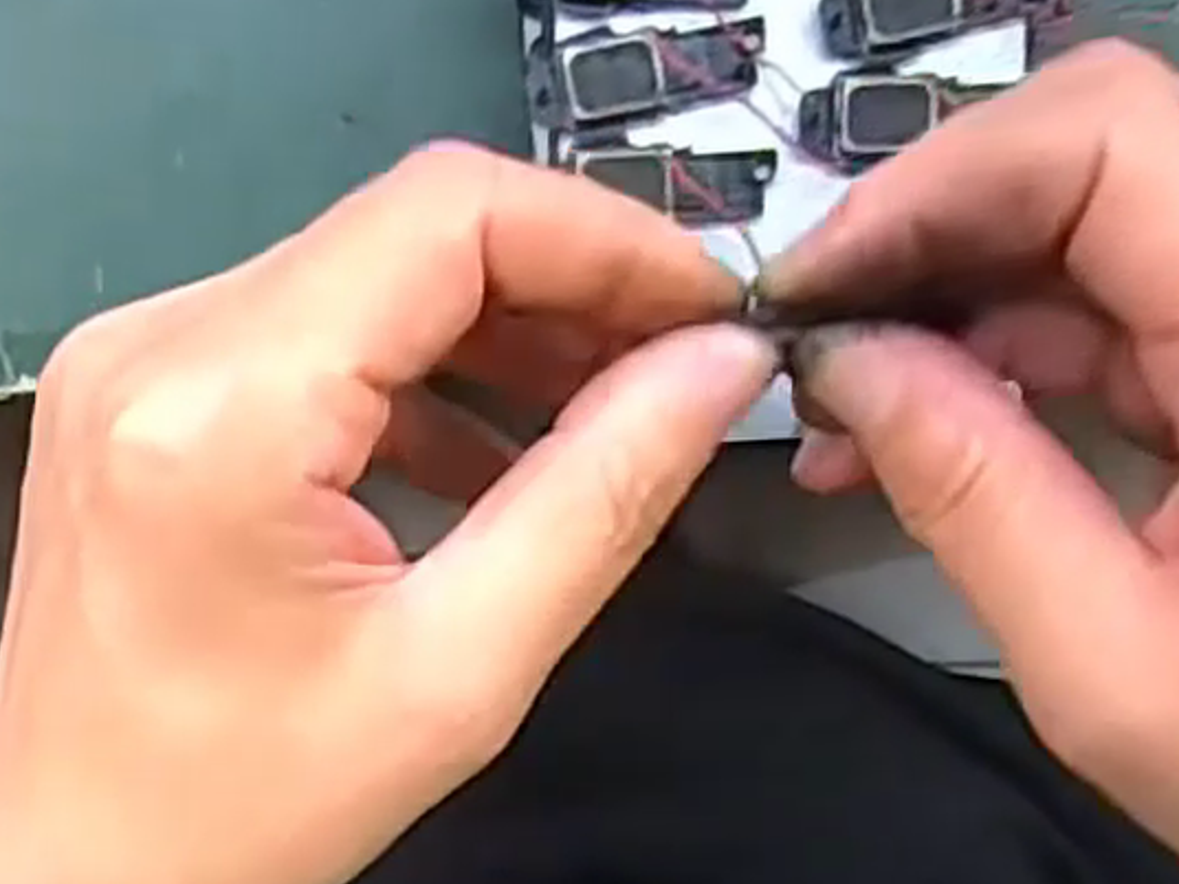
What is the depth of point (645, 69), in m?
0.257
